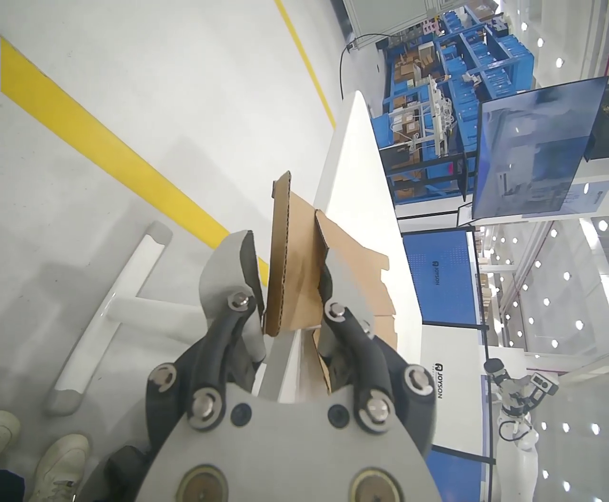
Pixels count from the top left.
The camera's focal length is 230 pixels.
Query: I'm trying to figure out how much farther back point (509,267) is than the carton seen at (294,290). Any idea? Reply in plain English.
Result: 14.0 feet, approximately.
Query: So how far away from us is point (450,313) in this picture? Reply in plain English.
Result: It's roughly 10.0 feet from the lens.
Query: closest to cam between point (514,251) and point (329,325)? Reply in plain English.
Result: Point (329,325) is nearer.
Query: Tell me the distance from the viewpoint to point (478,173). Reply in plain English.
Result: It's roughly 6.6 feet from the lens.
